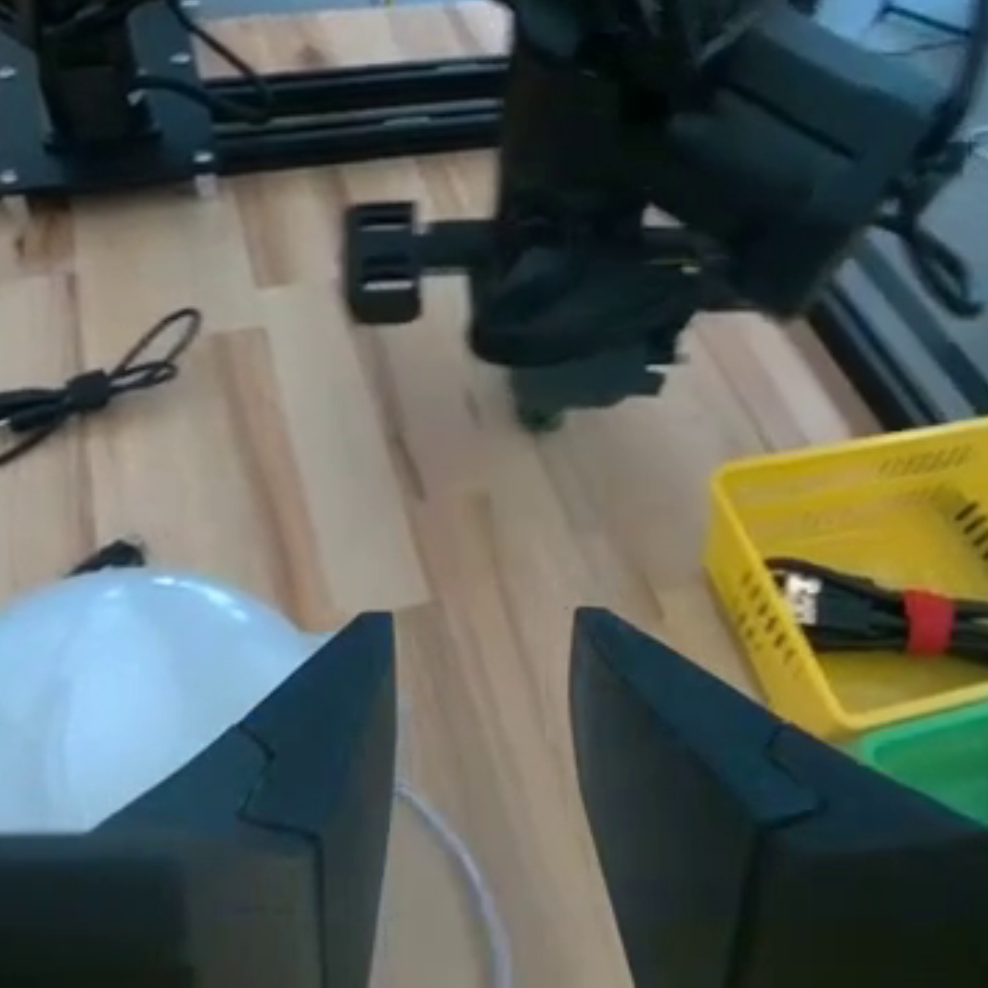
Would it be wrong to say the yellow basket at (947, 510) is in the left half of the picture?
Yes
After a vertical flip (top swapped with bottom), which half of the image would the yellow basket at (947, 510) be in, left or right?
Right
